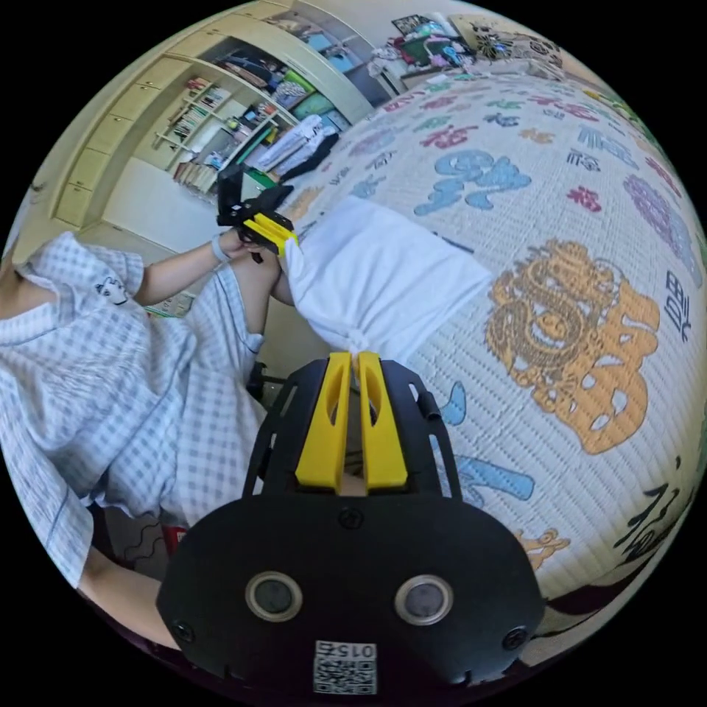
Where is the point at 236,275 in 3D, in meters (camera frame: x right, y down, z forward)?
(-0.279, -0.203, 0.428)

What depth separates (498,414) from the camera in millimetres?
135

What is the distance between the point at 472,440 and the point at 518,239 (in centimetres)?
20.1

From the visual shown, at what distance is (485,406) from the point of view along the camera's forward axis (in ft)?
0.467

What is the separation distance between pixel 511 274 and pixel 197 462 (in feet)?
1.329

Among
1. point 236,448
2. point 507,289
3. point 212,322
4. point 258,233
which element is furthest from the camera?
point 212,322

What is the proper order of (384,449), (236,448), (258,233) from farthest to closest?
(258,233), (236,448), (384,449)

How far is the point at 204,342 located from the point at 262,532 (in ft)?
1.329

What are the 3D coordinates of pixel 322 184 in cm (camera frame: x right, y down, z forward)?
(-8.4, -49.5, 45.5)

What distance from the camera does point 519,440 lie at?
4.72 inches

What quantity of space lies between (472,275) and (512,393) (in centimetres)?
11.6

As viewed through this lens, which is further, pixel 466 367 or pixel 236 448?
pixel 236 448

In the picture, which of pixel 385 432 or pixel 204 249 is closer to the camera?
pixel 385 432

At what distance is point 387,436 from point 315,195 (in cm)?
61.9

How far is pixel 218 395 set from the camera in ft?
0.904

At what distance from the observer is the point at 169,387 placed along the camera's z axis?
0.734ft

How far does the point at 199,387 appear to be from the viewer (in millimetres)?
261

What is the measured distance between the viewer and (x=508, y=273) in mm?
152

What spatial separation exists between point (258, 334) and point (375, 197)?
0.369 metres

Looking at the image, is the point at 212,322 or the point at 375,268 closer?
the point at 375,268

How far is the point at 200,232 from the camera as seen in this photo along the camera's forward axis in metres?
1.795

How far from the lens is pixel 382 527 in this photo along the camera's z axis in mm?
42

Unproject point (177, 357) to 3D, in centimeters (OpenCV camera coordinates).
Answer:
(-27.2, -0.4, 25.5)
